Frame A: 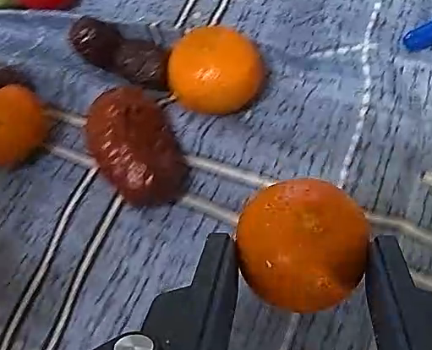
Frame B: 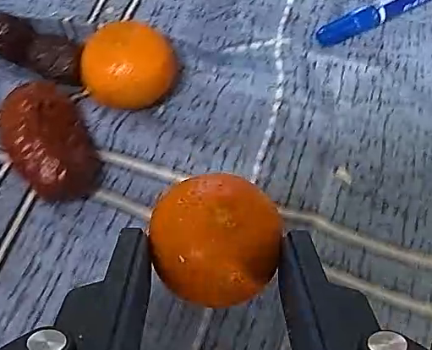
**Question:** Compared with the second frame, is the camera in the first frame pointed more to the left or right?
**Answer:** left

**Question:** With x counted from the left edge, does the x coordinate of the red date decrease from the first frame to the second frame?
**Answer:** yes

